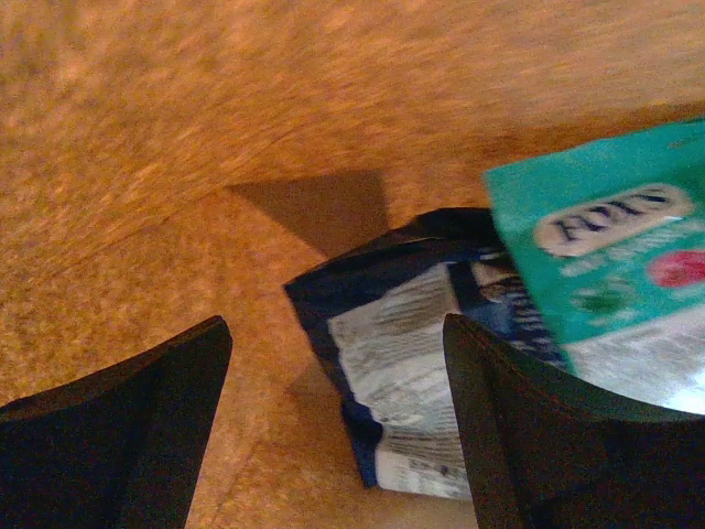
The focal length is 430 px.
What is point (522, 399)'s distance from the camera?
0.268 ft

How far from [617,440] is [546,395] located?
26 millimetres

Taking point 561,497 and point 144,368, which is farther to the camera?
point 144,368

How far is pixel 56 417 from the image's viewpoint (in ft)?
0.211

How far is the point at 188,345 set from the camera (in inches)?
4.46

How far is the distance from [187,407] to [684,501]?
103 mm

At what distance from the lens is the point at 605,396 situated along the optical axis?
3.04 inches

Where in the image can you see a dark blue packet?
[397,353]

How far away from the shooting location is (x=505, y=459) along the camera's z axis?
3.57 inches

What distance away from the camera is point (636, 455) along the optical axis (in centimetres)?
5.0

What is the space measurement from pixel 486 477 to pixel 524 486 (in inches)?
1.00

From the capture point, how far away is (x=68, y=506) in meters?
0.067

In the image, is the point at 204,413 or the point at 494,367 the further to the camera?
the point at 204,413

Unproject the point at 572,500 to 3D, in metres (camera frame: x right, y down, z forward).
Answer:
(0.033, 0.036, 0.066)

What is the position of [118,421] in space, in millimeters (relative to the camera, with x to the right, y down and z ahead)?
(-44, 28, 79)

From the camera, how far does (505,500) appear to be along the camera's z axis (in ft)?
0.299

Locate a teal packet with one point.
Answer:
(606, 254)

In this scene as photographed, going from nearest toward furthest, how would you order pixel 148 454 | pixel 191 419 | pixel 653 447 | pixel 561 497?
1. pixel 653 447
2. pixel 561 497
3. pixel 148 454
4. pixel 191 419
